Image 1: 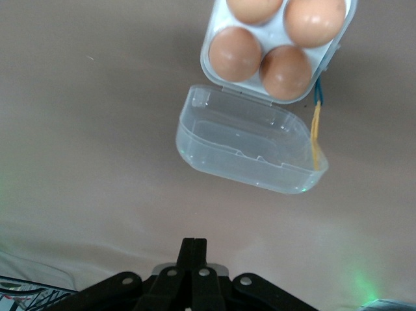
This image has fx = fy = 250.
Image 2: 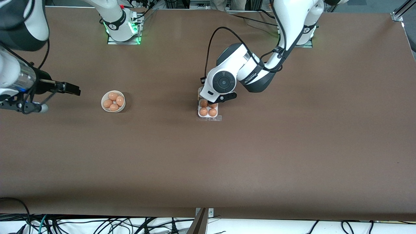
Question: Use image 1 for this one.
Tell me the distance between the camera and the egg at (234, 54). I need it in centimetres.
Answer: 19.8 cm

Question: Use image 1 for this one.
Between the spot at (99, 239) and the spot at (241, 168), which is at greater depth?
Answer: The spot at (99, 239)

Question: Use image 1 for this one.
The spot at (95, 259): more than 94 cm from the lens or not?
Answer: Nope

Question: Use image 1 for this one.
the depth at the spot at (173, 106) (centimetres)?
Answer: 27.9 cm

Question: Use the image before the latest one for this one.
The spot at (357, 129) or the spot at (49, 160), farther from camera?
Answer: The spot at (49, 160)

